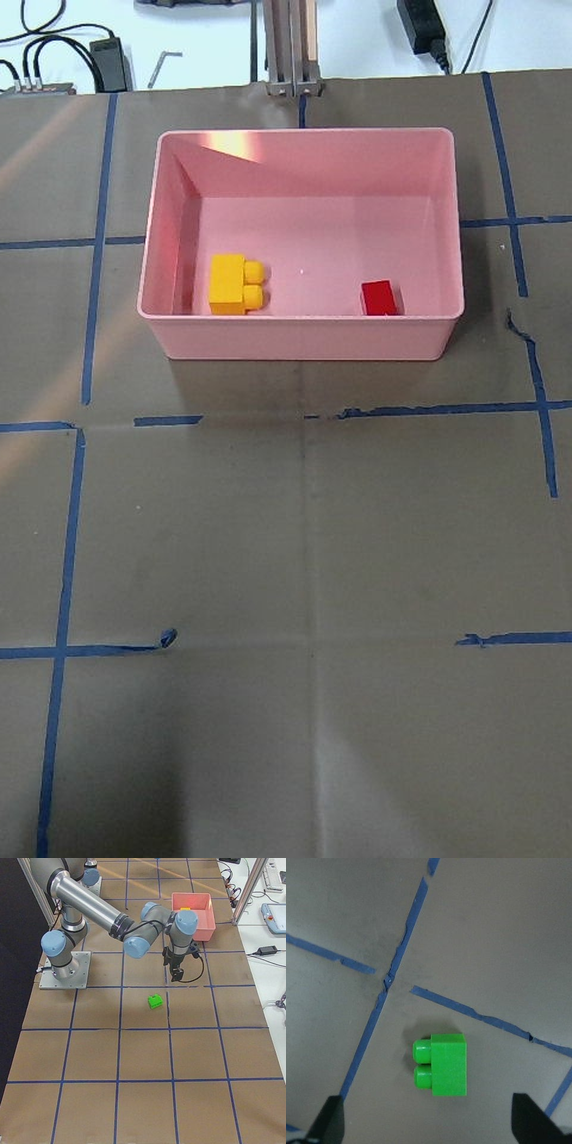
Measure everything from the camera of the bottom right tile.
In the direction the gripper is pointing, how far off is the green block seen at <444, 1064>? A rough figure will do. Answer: 13 centimeters
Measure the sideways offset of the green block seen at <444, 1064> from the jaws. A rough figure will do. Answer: right: 3 centimeters
